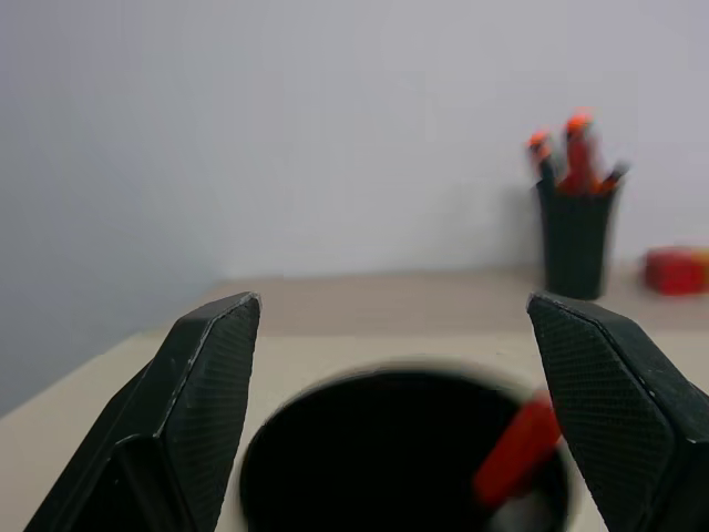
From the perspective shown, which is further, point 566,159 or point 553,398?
point 566,159

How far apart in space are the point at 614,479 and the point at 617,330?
24mm

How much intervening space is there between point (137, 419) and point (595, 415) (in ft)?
0.240

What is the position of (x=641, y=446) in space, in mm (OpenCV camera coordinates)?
(42, 26, 64)

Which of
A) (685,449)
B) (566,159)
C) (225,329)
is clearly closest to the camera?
(685,449)

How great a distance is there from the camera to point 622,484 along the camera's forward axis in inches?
2.71

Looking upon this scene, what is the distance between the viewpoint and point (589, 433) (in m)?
0.078

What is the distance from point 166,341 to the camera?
71 millimetres

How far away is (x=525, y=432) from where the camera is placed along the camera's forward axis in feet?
0.355

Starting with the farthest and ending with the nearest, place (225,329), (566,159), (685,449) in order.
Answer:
1. (566,159)
2. (225,329)
3. (685,449)

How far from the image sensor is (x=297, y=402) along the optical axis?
0.148m

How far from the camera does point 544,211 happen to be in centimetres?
44.7

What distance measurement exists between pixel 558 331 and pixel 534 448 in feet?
0.113

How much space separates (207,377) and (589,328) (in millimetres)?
66

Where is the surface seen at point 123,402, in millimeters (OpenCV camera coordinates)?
(-33, 19, 61)

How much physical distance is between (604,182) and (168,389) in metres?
0.469

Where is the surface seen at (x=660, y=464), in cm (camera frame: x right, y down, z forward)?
(4.2, 2.7, 6.0)

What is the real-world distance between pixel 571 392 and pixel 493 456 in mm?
45

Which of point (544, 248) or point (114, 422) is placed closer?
point (114, 422)

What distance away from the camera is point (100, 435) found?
0.191 ft

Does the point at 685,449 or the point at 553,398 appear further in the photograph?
the point at 553,398

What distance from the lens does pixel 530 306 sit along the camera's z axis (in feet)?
0.350

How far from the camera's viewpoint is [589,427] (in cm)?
7.8
